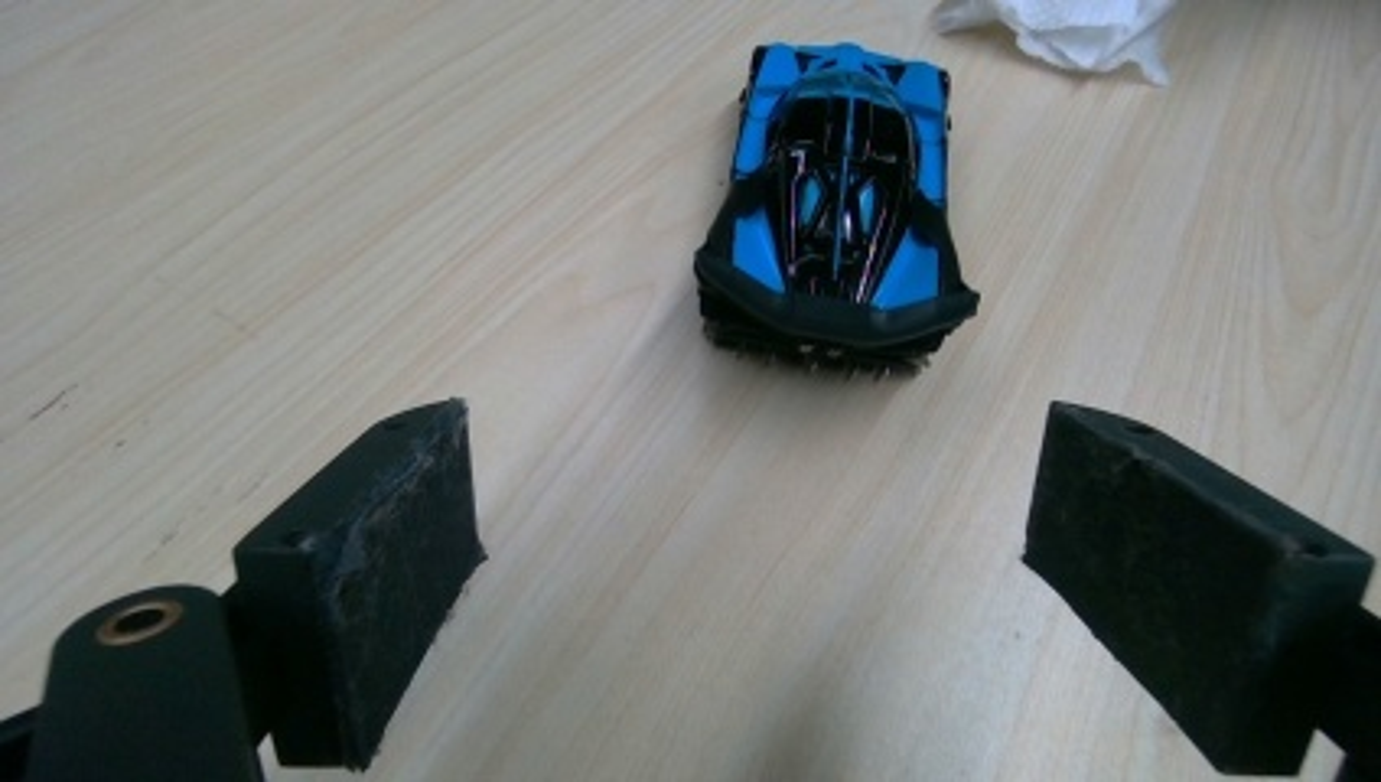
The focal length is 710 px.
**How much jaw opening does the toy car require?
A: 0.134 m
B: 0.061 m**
B

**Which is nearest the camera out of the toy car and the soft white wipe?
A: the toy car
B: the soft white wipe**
A

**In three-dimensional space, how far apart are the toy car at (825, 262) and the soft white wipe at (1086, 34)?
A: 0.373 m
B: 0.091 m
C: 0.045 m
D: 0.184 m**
D

